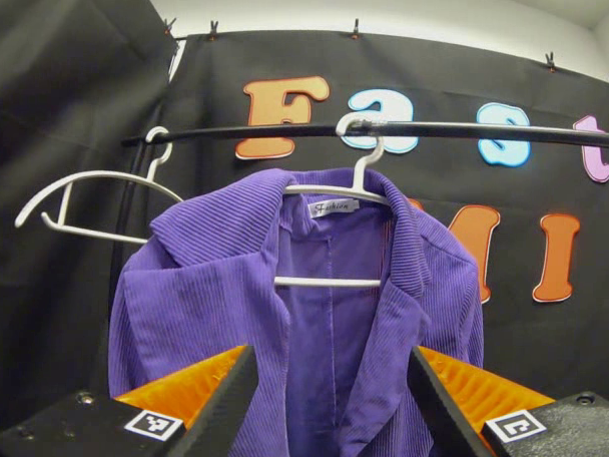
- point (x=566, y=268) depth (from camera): 0.680 m
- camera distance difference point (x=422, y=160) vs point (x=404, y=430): 0.502 m
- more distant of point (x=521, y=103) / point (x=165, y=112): Point (x=165, y=112)
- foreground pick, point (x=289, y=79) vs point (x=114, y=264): Point (x=114, y=264)
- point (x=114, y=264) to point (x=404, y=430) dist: 0.467 m
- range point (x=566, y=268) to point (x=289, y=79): 1.065 m
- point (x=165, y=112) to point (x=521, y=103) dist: 1.197 m
